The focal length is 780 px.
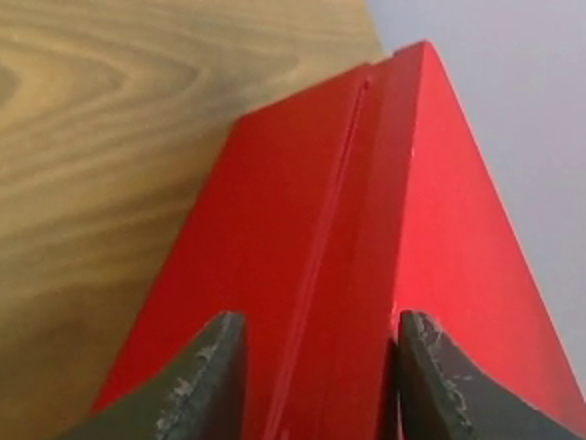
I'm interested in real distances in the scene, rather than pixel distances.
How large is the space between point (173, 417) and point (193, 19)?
217mm

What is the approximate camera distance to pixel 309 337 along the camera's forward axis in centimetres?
15.8

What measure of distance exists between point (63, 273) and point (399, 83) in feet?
0.377

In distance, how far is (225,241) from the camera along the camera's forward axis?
215 mm

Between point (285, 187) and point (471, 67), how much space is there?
354mm

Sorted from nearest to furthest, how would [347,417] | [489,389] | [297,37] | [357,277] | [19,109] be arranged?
[489,389] < [347,417] < [357,277] < [19,109] < [297,37]

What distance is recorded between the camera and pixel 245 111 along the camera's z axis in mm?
301

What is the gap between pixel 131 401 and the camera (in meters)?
0.100

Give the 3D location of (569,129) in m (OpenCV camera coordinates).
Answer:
(0.187, -0.062, 0.522)

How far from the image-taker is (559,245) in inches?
21.18

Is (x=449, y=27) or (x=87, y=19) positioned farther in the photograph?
(x=449, y=27)

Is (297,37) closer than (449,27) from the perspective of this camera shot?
Yes

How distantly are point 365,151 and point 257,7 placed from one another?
0.503 ft

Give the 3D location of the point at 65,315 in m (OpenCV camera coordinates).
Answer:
(-0.053, 0.022, 0.184)

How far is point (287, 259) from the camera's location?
0.615 feet

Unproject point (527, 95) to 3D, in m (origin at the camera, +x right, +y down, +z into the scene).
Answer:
(0.160, -0.085, 0.528)

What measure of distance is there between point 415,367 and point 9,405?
0.295 ft

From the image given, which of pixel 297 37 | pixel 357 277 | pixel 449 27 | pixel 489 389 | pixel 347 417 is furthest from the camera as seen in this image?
pixel 449 27

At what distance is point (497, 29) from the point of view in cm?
52.8

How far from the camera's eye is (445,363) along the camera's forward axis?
0.113 meters

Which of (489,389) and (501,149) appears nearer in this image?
(489,389)

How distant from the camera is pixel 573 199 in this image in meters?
0.529

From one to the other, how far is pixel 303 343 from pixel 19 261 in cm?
6.8
